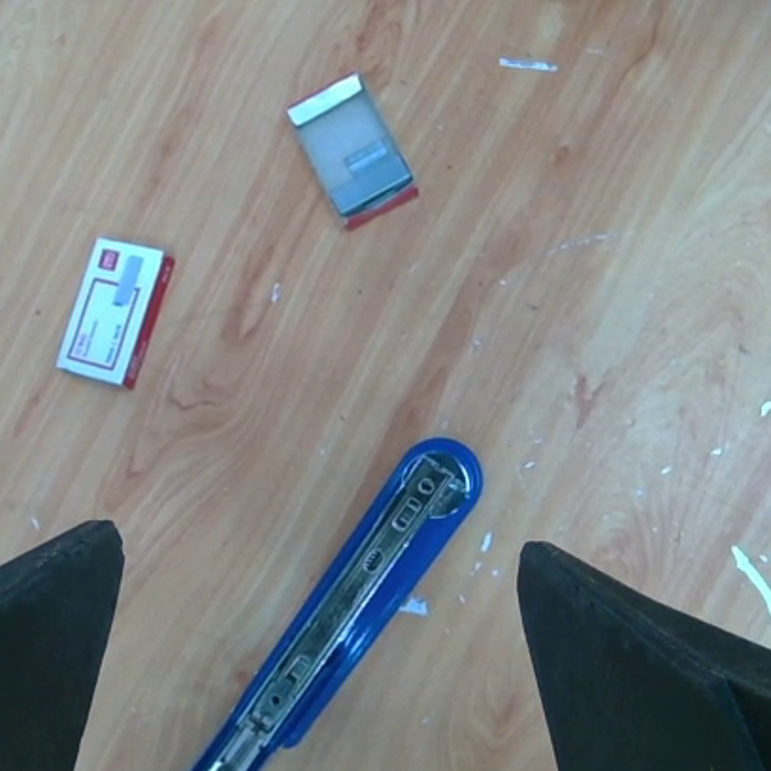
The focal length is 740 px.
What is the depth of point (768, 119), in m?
0.311
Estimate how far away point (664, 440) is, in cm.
30.7
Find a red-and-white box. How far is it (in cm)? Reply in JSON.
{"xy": [127, 281], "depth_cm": 36.0}
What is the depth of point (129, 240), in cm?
37.5
